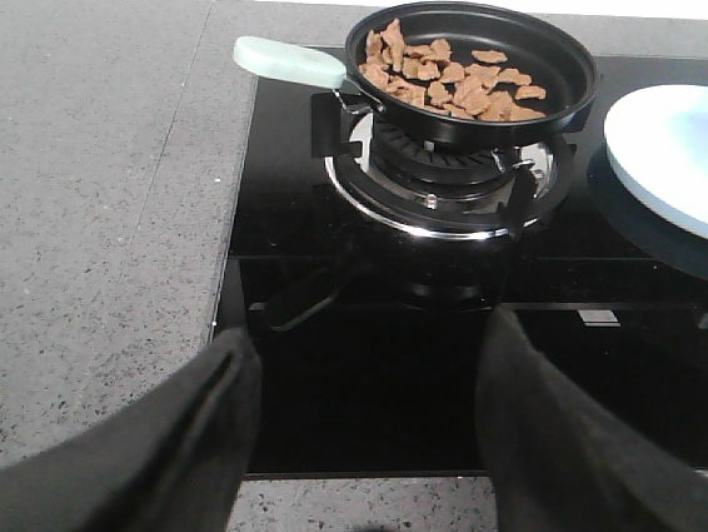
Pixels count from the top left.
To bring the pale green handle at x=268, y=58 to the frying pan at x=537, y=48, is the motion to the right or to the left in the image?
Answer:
right
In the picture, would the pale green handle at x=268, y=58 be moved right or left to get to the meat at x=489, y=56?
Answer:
right
